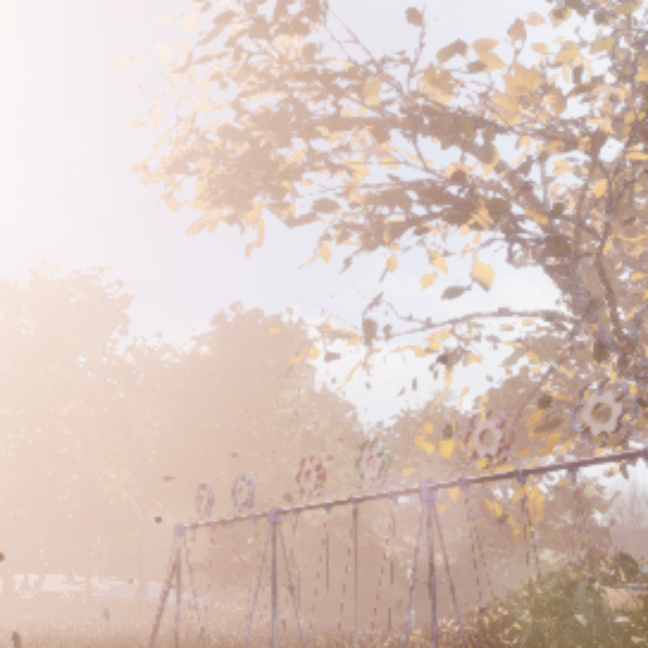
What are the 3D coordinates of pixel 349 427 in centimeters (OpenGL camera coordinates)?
(197, -913, -6482)

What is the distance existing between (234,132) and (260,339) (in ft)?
114

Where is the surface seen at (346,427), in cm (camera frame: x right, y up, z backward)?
(177, -918, -6512)

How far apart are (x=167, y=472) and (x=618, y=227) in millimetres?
42115

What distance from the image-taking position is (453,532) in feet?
189

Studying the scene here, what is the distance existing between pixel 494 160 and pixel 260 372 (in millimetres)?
40544

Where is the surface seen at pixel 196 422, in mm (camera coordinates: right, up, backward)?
(-11671, -9176, -67684)

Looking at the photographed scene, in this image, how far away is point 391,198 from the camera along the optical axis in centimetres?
3096

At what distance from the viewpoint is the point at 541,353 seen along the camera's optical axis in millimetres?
47051

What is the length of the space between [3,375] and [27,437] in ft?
22.7

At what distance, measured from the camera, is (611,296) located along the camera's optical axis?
24427 millimetres

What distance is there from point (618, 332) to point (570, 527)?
36.3m

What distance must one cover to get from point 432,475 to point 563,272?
41764 mm

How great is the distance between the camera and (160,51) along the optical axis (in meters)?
28.3

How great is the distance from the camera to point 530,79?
26685mm

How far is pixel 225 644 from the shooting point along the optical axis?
3064cm

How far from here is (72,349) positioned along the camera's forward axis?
257 feet

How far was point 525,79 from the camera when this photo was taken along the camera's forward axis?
26.8m
